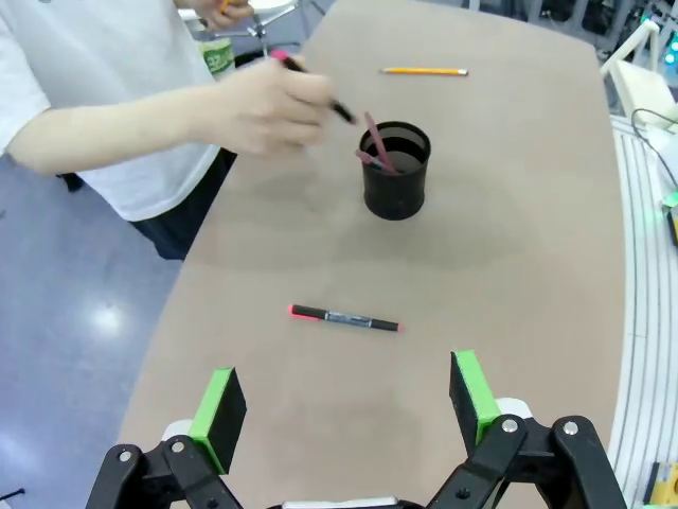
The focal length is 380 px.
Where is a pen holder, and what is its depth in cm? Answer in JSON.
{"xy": [394, 195], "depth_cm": 45.4}
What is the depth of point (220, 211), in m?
0.538
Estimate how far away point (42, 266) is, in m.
1.739
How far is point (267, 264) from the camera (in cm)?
49.6
